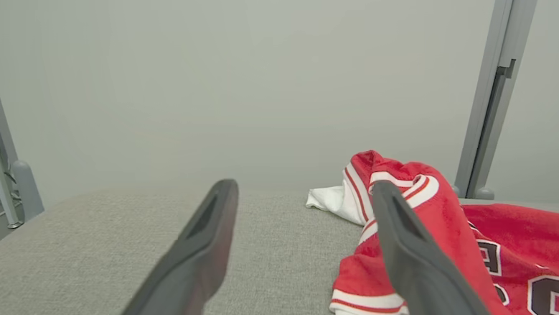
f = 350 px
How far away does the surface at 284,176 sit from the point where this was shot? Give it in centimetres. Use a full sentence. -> The range from the camera to the surface at 284,176 is 74.6 centimetres.
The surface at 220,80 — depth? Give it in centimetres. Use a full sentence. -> The z-distance from the camera to the surface at 220,80 is 68.8 centimetres.
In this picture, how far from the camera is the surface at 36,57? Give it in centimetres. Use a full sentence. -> Relative to the camera, the surface at 36,57 sits at a depth of 73.0 centimetres.
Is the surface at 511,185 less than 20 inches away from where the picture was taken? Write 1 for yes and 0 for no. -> 0
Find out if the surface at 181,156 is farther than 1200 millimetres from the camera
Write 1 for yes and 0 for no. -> 0
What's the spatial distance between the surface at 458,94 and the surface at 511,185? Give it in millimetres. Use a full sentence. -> The surface at 458,94 and the surface at 511,185 sit about 231 millimetres from each other.
